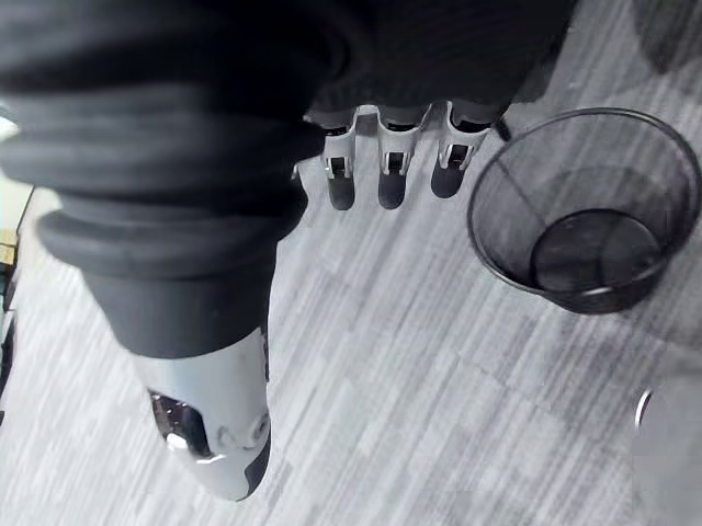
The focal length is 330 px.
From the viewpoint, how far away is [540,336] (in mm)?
617

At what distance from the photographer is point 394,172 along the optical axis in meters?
0.172

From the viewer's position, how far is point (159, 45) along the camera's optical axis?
0.038m

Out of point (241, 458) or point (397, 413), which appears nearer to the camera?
point (241, 458)

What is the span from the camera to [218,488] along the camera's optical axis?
0.083 metres

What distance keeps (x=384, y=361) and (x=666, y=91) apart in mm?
740

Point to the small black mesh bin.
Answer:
[587,215]

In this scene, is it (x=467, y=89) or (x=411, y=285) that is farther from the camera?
(x=411, y=285)

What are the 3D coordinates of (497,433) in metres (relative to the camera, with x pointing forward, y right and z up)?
(0.622, 0.291, -0.297)

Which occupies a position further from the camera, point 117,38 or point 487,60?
point 487,60

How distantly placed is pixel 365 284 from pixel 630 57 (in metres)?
0.687

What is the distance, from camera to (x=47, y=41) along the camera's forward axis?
0.037m

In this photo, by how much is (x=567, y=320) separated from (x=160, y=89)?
71.3 cm

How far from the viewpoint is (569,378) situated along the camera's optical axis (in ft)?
1.909

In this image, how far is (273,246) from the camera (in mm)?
64

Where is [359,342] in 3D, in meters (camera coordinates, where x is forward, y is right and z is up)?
(0.799, 0.040, -0.162)

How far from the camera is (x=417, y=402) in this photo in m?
0.708

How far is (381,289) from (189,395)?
0.742m
